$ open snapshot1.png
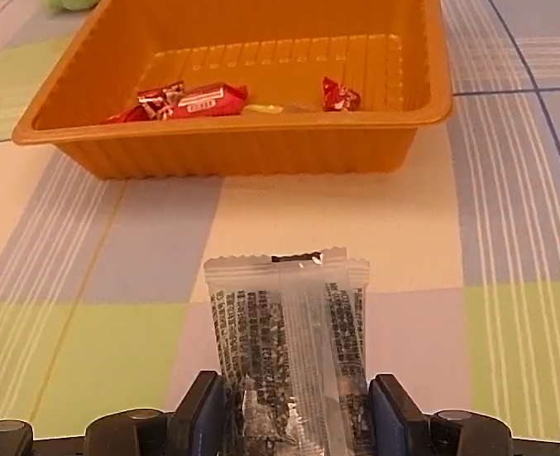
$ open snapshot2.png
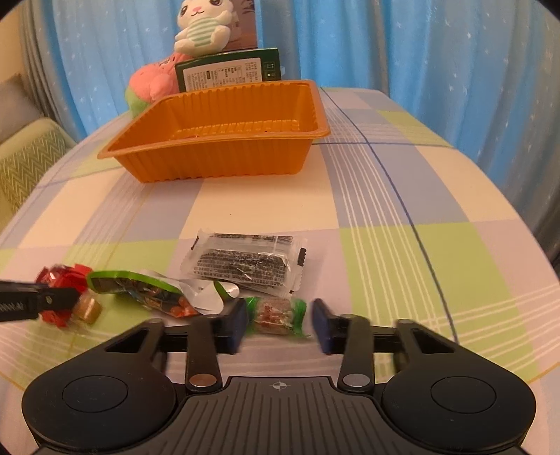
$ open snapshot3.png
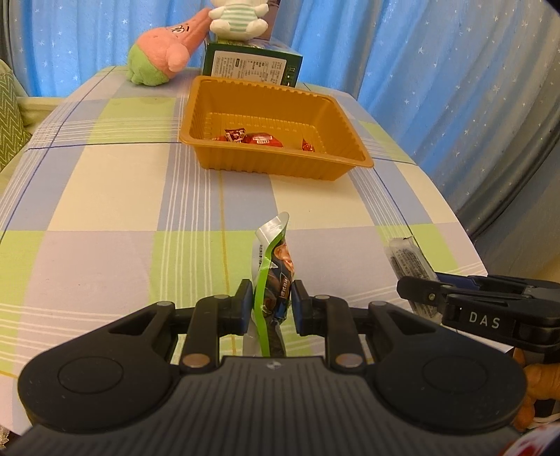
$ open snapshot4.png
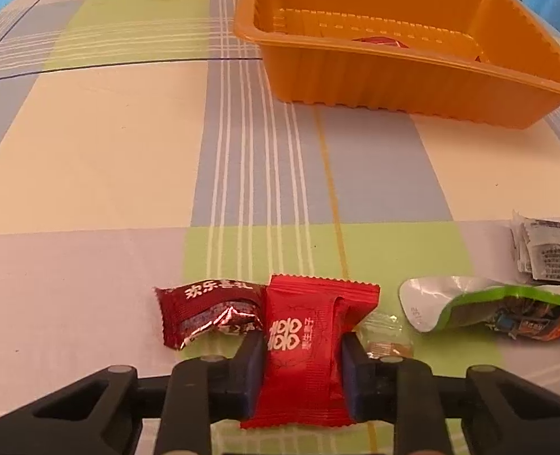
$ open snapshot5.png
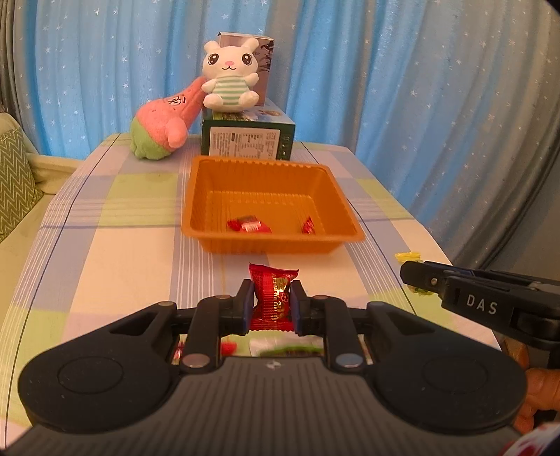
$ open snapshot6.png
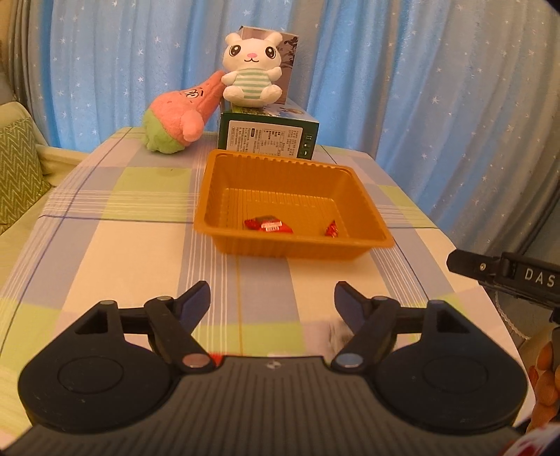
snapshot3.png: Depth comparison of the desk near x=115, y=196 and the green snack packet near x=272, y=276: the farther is the desk.
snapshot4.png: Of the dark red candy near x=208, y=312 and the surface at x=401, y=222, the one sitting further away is the surface at x=401, y=222.
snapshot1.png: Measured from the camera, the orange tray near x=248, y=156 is 37.9 cm away.
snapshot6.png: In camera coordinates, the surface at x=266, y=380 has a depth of 5.3 cm.
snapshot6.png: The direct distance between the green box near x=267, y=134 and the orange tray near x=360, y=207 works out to 23.5 cm.
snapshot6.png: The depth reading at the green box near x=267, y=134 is 51.0 cm.
